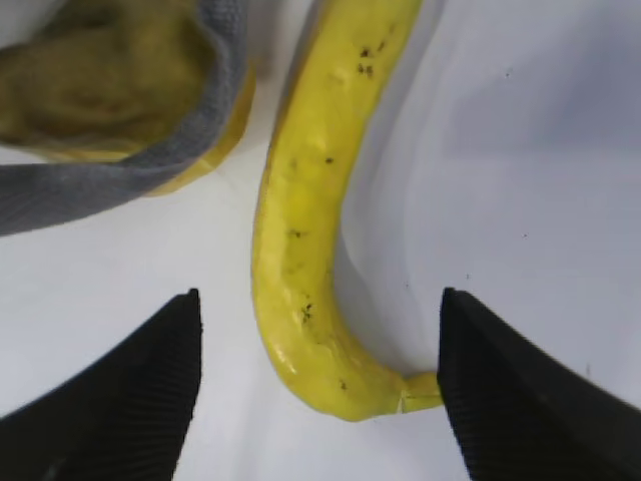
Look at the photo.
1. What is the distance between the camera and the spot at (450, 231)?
It's about 25.1 cm away.
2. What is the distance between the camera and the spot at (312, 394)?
It's about 22.1 cm away.
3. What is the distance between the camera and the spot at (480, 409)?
It's about 9.5 cm away.
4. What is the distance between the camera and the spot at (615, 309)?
It's about 25.9 cm away.
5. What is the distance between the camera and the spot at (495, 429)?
It's about 8.9 cm away.
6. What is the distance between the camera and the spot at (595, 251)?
It's about 25.3 cm away.
